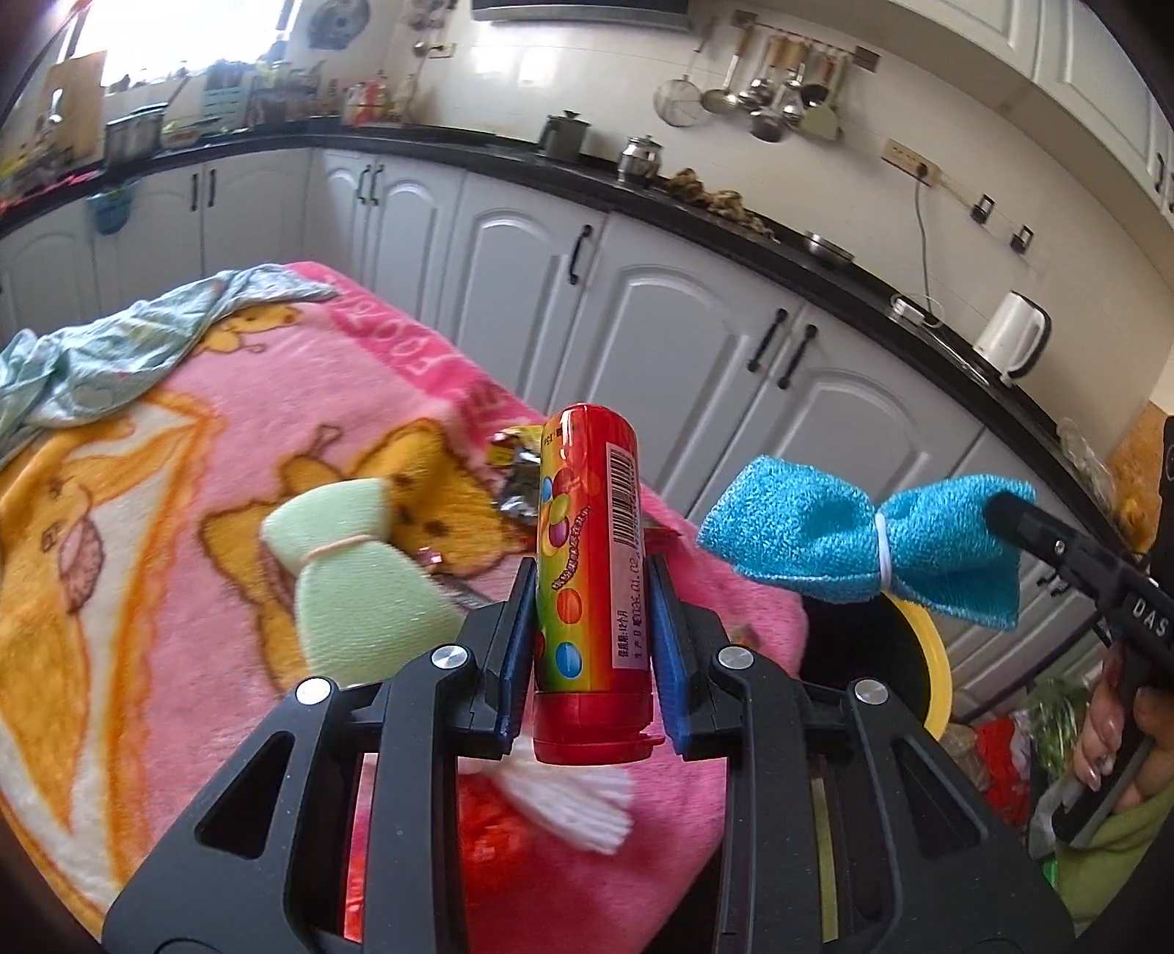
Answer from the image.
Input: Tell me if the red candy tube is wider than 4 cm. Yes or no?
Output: no
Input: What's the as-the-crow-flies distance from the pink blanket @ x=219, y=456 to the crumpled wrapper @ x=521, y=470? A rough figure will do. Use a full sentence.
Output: The Euclidean distance from the pink blanket to the crumpled wrapper measures 24 cm.
